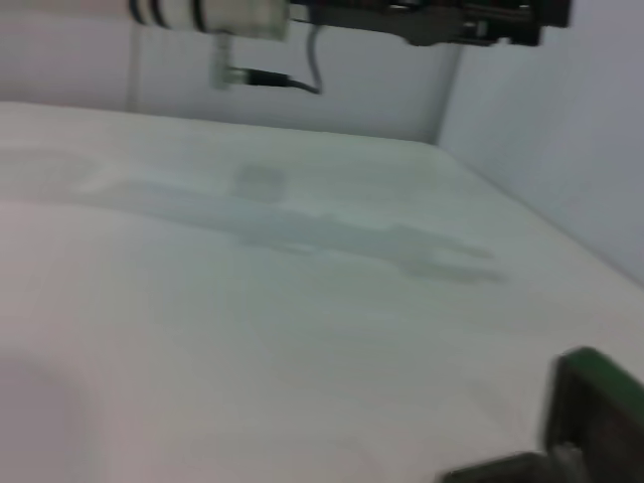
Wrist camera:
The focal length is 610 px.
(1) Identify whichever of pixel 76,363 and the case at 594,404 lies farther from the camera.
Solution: pixel 76,363
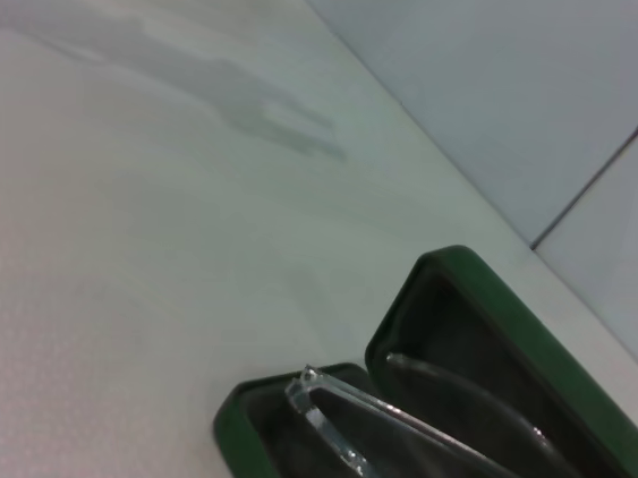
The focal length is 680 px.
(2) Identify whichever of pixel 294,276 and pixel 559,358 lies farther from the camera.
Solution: pixel 294,276
